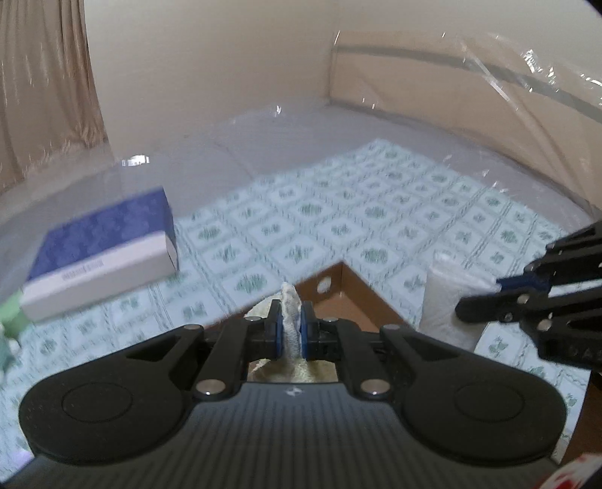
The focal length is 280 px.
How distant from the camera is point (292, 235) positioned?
517 millimetres

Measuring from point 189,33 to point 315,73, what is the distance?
74.5 cm

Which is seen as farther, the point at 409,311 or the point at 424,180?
the point at 424,180

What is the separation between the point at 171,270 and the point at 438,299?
0.422 meters

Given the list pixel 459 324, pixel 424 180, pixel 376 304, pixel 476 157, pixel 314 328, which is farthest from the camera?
pixel 476 157

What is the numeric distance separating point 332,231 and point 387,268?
0.428ft

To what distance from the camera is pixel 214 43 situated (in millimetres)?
1016

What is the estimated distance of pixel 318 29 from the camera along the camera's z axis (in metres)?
1.236

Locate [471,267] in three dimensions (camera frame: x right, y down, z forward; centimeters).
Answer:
(31.7, 5.1, 42.9)

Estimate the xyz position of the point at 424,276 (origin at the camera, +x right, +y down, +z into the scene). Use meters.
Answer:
(0.212, 0.061, 0.419)

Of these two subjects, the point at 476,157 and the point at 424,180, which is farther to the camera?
the point at 476,157

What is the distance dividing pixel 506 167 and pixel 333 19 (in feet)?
4.076

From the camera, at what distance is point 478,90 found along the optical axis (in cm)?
81.8

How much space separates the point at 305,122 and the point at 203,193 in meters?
0.662

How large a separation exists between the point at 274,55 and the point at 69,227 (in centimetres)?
122.1

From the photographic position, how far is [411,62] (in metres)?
1.020

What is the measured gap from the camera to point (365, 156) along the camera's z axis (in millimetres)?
815

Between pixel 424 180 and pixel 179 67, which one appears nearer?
pixel 424 180

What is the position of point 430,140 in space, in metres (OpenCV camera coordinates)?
(0.519, -0.374, 0.927)

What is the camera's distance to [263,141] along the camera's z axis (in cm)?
95.5

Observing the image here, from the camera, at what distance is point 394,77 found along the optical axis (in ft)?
3.700

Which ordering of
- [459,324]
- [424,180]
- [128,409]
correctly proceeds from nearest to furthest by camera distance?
[128,409] → [459,324] → [424,180]

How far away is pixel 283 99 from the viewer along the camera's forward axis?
136.8cm
